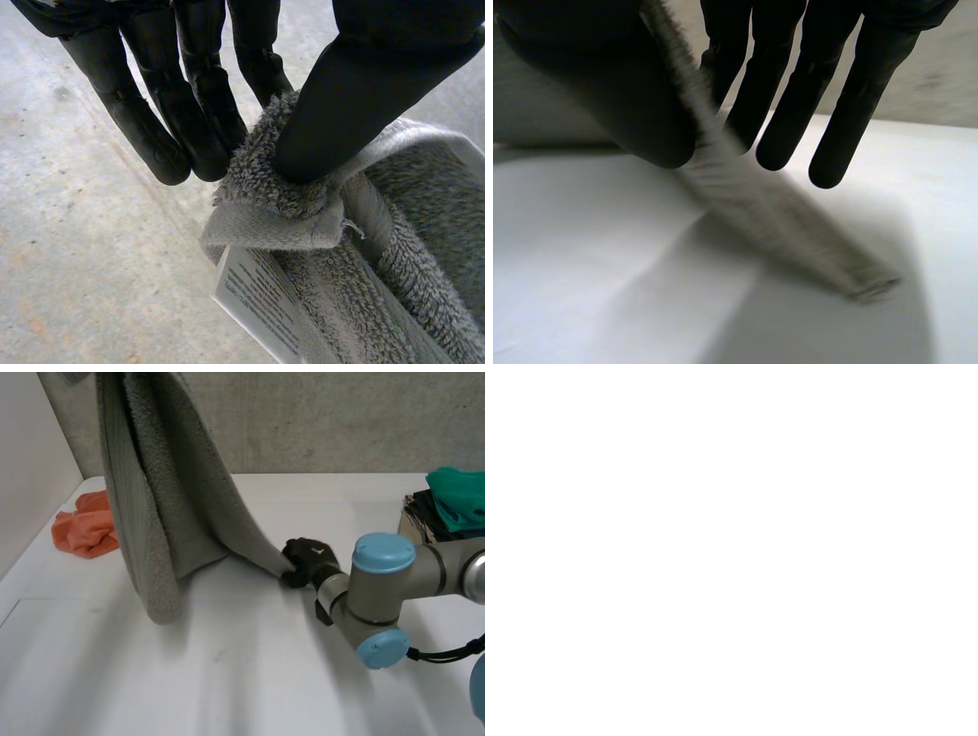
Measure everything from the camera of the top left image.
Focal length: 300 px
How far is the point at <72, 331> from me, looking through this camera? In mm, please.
608 mm
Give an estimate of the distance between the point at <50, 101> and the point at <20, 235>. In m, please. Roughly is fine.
0.35 m
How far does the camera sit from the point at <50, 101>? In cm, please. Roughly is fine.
76 cm
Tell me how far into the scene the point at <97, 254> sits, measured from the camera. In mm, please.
668 mm
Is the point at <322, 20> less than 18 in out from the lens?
nope
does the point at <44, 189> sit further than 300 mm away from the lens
yep
